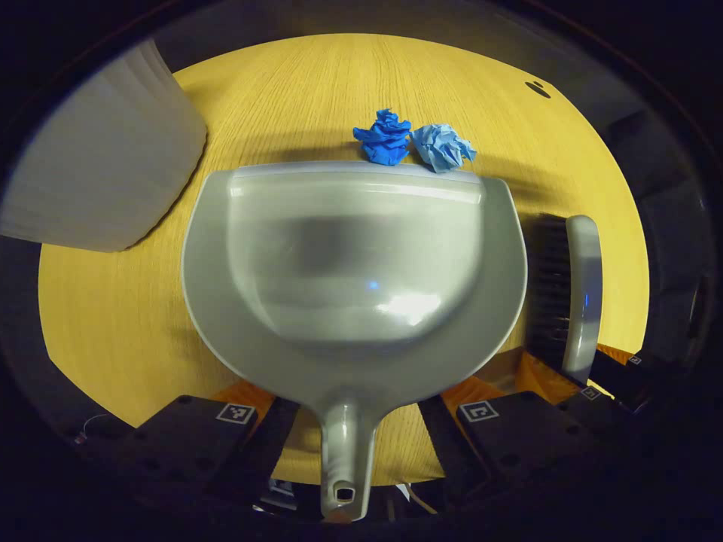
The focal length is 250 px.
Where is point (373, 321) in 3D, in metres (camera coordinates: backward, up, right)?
(-0.160, -0.039, 0.008)

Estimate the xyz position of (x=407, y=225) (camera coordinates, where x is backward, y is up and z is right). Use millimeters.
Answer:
(-171, 37, 33)

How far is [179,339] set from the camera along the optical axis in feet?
0.45

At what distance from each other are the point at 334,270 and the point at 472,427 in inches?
5.29

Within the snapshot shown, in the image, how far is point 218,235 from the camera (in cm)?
15.5

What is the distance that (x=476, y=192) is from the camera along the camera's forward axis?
0.17m

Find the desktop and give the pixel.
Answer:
[119, 317]

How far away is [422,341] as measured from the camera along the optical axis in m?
0.15

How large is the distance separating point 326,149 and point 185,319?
172 mm

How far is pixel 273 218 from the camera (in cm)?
16.8

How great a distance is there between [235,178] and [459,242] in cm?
18.0

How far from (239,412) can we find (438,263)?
0.16 metres

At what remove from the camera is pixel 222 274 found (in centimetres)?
15.3

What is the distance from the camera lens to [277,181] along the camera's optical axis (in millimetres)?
166

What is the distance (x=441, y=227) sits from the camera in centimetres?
17.0
